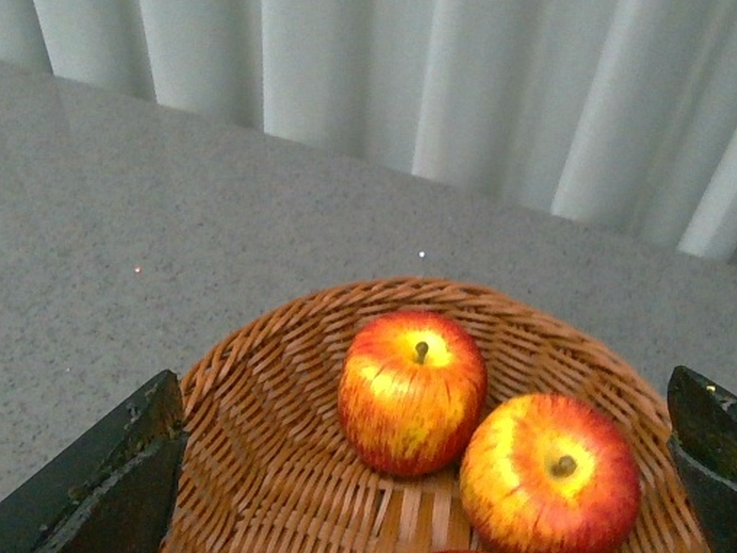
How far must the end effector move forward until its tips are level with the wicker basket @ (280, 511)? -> Around 100 millimeters to go.
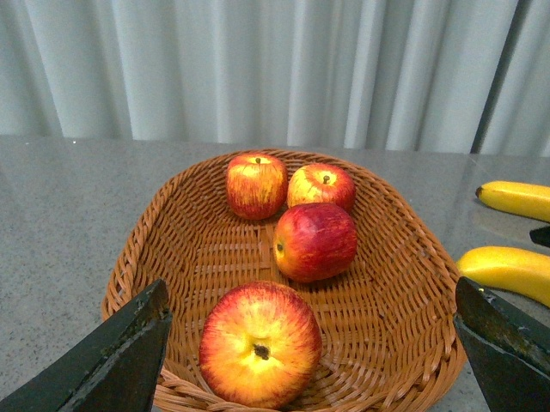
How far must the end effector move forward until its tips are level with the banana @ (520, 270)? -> Around 160 millimeters to go.
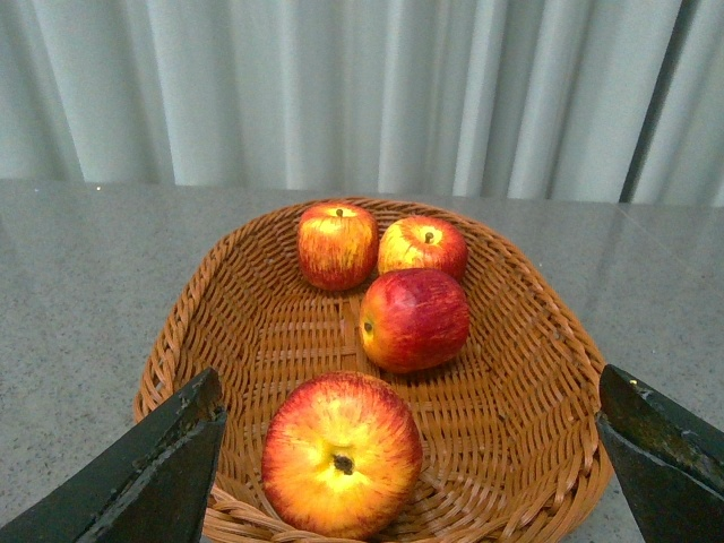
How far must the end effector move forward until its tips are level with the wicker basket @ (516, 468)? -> Around 76 millimeters to go.
